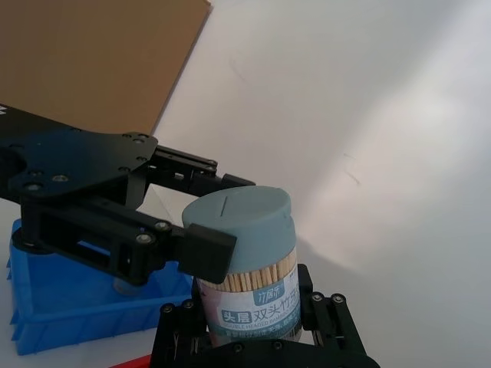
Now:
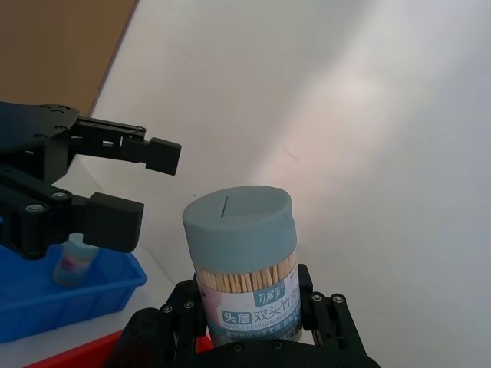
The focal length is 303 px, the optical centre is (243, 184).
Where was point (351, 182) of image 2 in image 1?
[422, 211]
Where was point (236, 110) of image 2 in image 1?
[296, 130]
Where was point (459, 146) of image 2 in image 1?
out of view
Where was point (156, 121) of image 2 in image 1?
[215, 139]
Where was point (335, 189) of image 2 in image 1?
[402, 218]
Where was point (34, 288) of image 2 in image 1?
[97, 294]
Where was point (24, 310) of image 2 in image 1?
[88, 316]
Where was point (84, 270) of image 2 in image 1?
hidden
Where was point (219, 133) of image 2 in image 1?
[276, 152]
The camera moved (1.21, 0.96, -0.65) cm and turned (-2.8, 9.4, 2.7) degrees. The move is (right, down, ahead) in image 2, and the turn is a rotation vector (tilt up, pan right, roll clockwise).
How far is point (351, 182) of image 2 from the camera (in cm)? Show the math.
Match in image 1: (422, 211)
Lens distortion: small
Without the rotation = (422, 211) rotated by (2.8, -9.4, -2.7) degrees = (361, 188)
Disparity in x = 361 − 351 = 10 px
Pixels from centre = 361 − 243 = 118 px
Depth = (focal length × move right − pixels from centre × move ahead) / disparity = (303 × 1.21 − 118 × (-0.65)) / 10 = (366.63 − (-76.7)) / 10 = 443.33 / 10 = 44.3 cm
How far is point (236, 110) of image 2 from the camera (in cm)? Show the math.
Match in image 1: (296, 130)
Lens distortion: small
Without the rotation = (296, 130) rotated by (2.8, -9.4, -2.7) degrees = (243, 114)
Disparity in x = 243 − 236 = 7 px, too small to triangulate
Depth by eye ≈ 56.4 cm
